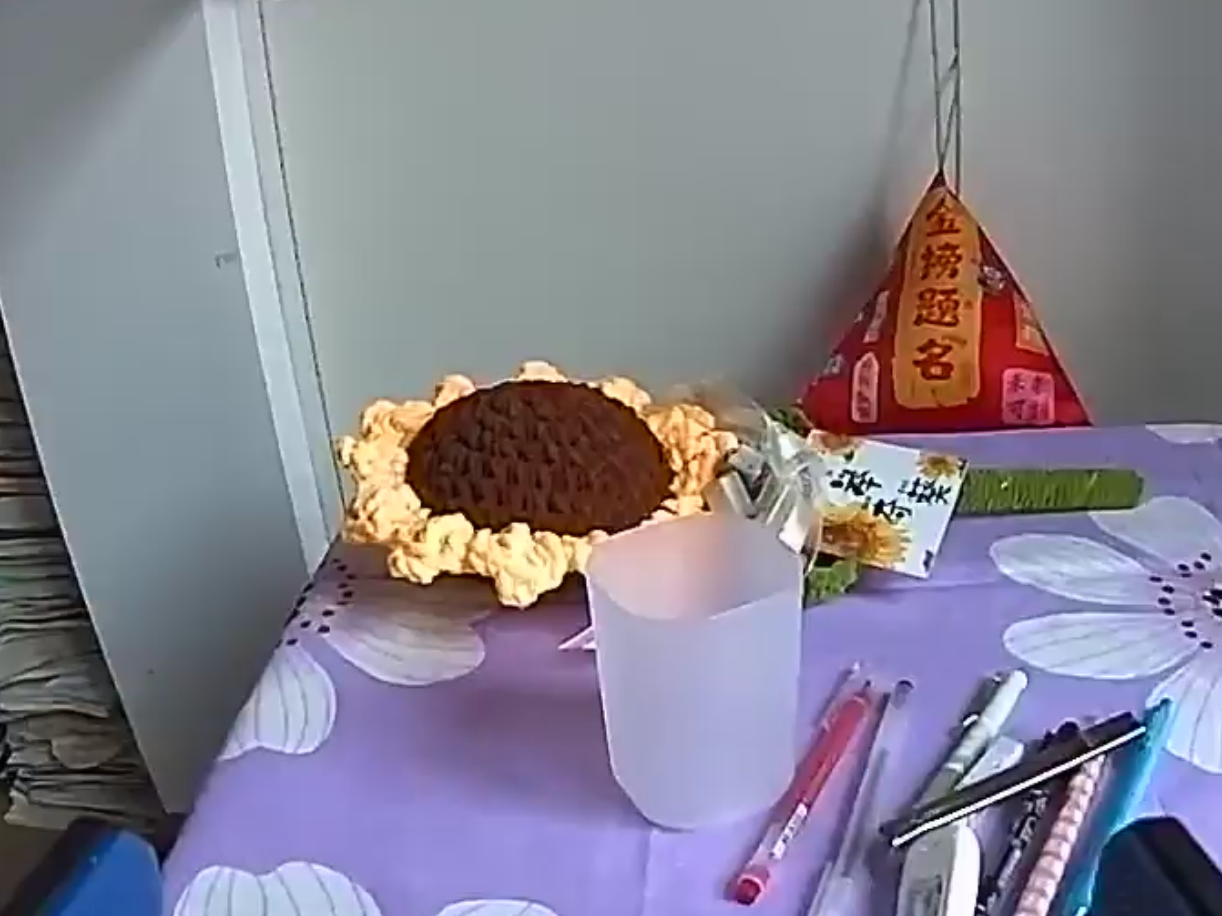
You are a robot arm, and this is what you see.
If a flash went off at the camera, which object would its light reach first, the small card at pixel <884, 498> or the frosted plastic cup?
the frosted plastic cup
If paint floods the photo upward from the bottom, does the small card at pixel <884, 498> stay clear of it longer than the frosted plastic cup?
yes
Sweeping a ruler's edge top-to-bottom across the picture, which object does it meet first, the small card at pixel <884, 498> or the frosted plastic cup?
the small card
